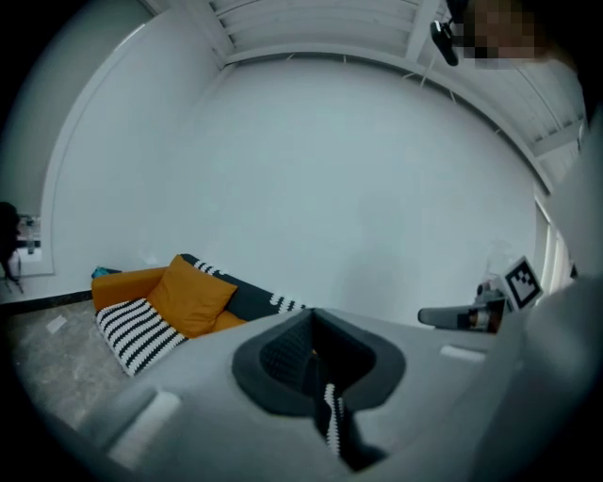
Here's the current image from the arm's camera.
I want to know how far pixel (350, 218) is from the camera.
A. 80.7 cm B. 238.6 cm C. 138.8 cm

A.

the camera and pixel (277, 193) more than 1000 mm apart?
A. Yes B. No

B.

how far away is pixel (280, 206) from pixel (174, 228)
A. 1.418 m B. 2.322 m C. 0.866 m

C.

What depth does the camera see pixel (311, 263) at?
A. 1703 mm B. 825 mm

B.

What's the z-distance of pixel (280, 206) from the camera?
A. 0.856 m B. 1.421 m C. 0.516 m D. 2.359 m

A.

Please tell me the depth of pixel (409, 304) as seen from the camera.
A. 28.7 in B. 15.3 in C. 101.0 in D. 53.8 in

A.

